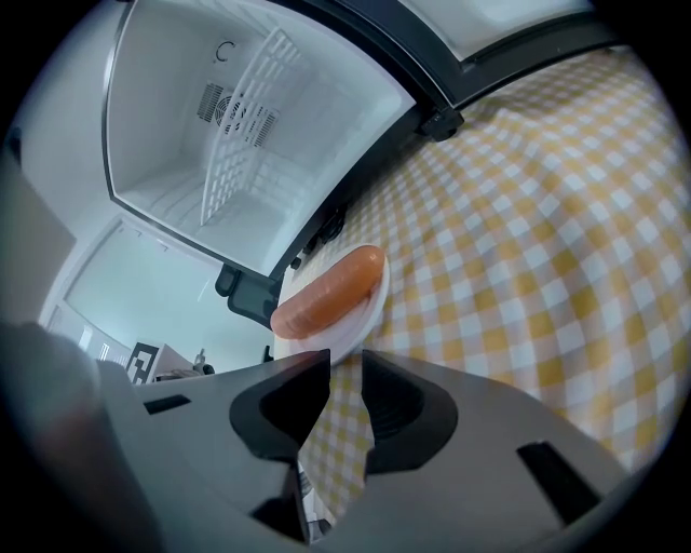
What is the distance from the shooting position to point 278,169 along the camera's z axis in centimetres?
34.1

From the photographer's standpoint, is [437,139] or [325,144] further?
[325,144]

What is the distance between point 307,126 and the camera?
0.894 ft

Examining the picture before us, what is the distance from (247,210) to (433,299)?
439mm

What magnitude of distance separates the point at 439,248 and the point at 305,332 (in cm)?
14.7

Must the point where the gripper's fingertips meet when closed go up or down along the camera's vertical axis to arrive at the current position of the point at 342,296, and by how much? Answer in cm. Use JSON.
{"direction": "up", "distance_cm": 3.2}

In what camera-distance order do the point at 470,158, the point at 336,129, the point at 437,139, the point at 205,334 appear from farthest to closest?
the point at 205,334 → the point at 336,129 → the point at 437,139 → the point at 470,158

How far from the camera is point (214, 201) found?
10.03 inches

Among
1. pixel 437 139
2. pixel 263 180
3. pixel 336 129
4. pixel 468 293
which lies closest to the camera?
pixel 468 293

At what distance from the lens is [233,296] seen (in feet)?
3.345

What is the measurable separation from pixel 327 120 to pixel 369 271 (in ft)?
1.121

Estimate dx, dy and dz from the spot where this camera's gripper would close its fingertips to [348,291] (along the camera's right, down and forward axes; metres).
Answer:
(0.009, -0.037, 0.030)

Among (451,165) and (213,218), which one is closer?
(451,165)

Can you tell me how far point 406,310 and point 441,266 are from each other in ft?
0.119

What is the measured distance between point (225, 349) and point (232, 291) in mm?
555

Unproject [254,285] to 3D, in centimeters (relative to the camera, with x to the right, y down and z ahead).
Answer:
(-64.7, 9.7, 105.9)

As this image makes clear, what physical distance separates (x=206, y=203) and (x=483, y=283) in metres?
0.387

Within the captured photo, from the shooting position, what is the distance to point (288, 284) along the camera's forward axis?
1.338 feet

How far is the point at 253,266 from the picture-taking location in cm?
31.4

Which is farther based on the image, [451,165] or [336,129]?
[336,129]

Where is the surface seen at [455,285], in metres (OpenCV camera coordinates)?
(0.062, 0.008, 0.083)

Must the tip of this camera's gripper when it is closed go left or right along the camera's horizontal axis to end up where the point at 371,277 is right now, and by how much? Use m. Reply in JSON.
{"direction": "right", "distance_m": 0.029}

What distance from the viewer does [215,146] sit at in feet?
0.518

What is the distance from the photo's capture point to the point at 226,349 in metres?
1.108

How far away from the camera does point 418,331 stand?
0.296 ft

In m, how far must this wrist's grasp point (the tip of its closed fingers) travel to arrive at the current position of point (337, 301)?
0.044

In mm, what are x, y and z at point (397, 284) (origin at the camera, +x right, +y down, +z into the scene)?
(39, 9, 118)
